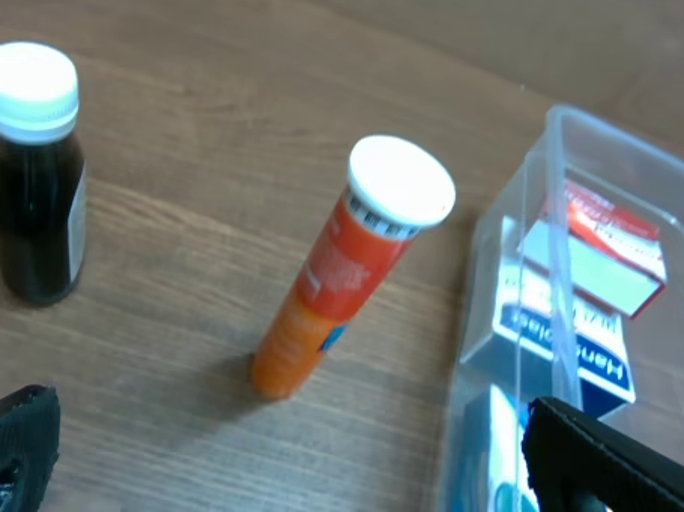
Q1. Once the picture is given a quarter turn to the right, is the bottle at (x=35, y=174) positioned higher or lower than the tube?
A1. higher

Q2. If the photo were cut vertically halfway between the bottle at (x=35, y=174) and the tube, would the bottle at (x=35, y=174) be on the right or left piece?
A2. left

